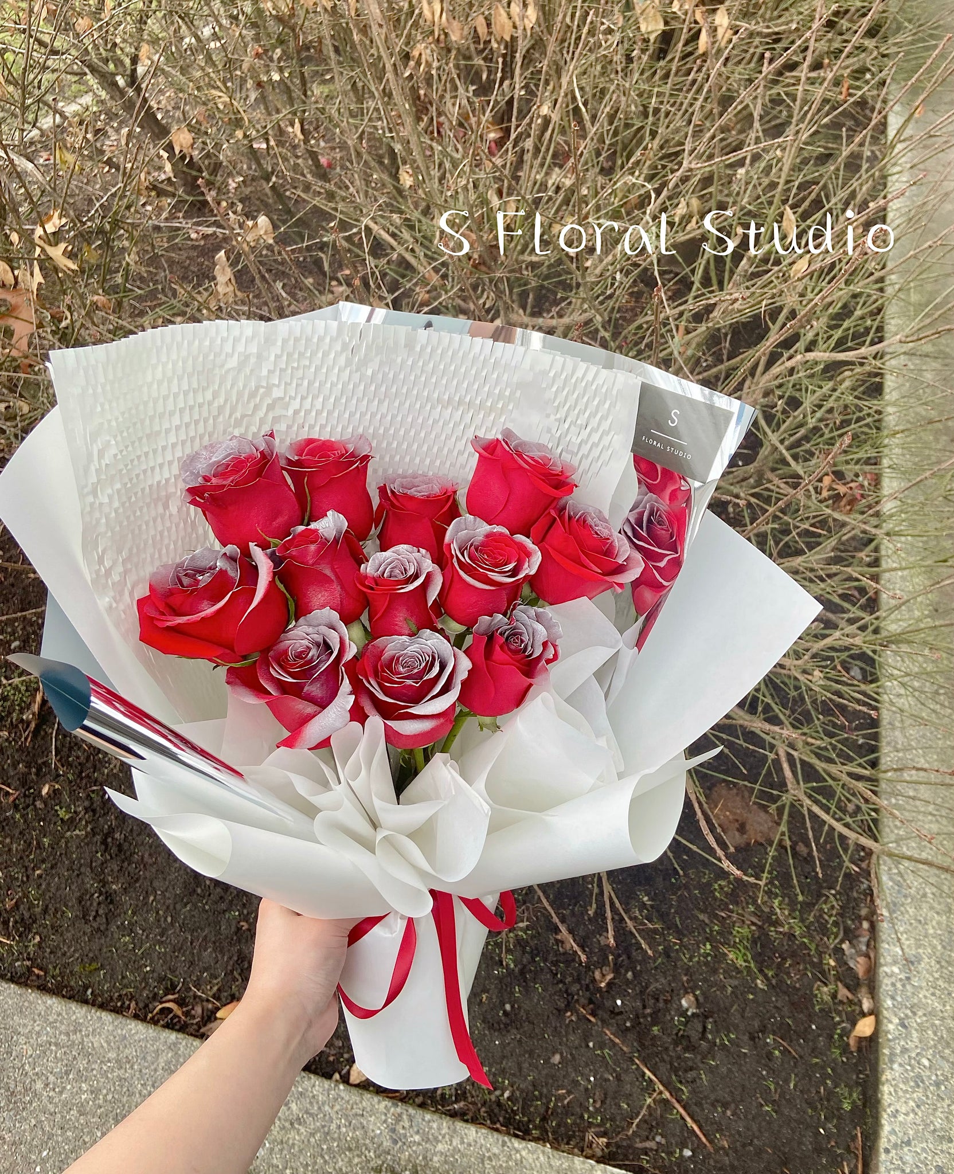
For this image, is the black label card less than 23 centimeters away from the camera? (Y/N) N
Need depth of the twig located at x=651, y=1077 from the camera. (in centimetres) 82.1
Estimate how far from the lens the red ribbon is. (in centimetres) 59.7
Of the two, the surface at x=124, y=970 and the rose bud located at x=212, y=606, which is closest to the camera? rose bud located at x=212, y=606
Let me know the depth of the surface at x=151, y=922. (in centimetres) 89.2
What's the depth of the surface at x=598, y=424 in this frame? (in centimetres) 52.1
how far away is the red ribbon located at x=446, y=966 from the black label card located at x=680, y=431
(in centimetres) 34.3
